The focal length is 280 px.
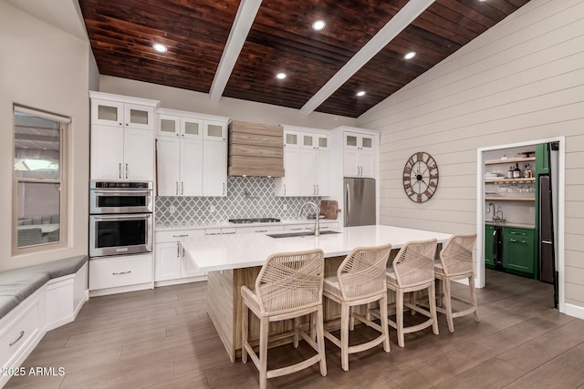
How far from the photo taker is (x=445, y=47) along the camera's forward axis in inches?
172

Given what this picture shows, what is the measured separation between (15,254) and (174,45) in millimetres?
3007

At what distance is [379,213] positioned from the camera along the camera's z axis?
5.87 m

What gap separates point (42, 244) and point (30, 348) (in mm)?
1196

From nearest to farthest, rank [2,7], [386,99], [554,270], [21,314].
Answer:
[21,314]
[2,7]
[554,270]
[386,99]

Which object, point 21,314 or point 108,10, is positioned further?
point 108,10

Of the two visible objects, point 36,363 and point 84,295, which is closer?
point 36,363

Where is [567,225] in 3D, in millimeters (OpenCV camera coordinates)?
(3191, 360, 3252)

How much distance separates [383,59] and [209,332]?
4.55m

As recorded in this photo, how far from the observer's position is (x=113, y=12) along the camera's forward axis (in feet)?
10.2

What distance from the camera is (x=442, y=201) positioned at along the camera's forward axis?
4648mm

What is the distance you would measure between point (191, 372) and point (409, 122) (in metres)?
5.05

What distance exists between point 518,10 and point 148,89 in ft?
18.0

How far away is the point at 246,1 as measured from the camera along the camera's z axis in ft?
9.86

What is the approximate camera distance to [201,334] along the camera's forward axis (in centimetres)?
272

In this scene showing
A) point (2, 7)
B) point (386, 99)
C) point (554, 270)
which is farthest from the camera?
point (386, 99)

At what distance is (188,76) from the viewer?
14.7 ft

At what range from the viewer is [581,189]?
10.3 ft

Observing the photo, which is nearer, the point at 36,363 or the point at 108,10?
the point at 36,363

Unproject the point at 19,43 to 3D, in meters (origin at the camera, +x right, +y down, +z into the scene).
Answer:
(-2.74, -1.52, 2.82)

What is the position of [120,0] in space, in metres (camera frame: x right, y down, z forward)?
(-1.81, -2.05, 2.96)

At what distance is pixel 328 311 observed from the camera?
107 inches

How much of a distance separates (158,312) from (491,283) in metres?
4.72
